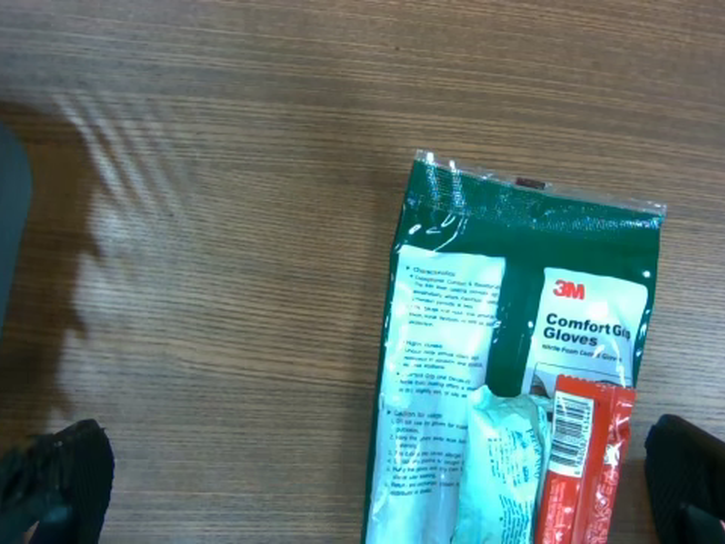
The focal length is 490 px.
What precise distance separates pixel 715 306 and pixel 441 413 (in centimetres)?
16.5

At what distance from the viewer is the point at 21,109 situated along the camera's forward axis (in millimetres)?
240

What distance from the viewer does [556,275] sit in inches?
9.10

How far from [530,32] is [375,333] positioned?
7.08 inches

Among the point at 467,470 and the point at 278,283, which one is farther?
the point at 278,283

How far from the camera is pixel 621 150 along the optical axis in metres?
0.26

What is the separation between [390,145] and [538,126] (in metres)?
0.08

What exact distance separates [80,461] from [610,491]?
9.4cm

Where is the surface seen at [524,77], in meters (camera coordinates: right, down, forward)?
(0.087, -0.103, 0.255)

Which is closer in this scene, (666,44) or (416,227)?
(416,227)

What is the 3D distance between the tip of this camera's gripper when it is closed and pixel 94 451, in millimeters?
53

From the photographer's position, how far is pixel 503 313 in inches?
9.11

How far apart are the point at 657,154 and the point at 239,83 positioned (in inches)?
8.83

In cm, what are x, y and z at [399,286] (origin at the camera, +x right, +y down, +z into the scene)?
(1.8, 0.7, 23.1)

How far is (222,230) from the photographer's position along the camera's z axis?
24.3cm

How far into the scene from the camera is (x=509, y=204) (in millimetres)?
230

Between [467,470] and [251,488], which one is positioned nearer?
[467,470]

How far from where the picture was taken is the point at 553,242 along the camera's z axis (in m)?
0.23

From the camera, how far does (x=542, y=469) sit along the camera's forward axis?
19.8 cm

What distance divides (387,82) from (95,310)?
0.592 ft

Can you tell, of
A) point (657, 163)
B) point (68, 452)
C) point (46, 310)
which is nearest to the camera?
point (68, 452)

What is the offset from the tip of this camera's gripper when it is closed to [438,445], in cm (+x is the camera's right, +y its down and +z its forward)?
(3.1, 4.6, 12.9)

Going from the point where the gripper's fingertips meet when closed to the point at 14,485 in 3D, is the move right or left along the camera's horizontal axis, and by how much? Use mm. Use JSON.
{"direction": "left", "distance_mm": 53}

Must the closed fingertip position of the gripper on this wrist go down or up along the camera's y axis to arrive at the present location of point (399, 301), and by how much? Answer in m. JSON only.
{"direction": "up", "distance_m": 0.020}

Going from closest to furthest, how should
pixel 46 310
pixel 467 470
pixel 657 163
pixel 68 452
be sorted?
pixel 68 452, pixel 467 470, pixel 46 310, pixel 657 163

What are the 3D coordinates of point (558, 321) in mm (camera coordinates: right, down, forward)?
(95, 24, 232)

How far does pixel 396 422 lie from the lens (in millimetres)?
225
